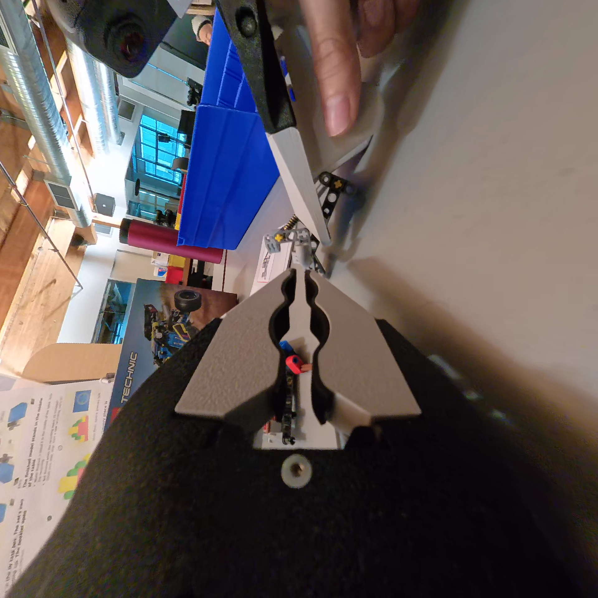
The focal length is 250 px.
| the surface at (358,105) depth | 11.8 centimetres. |
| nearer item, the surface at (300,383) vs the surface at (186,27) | The surface at (300,383). |
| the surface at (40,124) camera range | 336.2 centimetres. |
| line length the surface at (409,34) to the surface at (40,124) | 524.5 centimetres. |
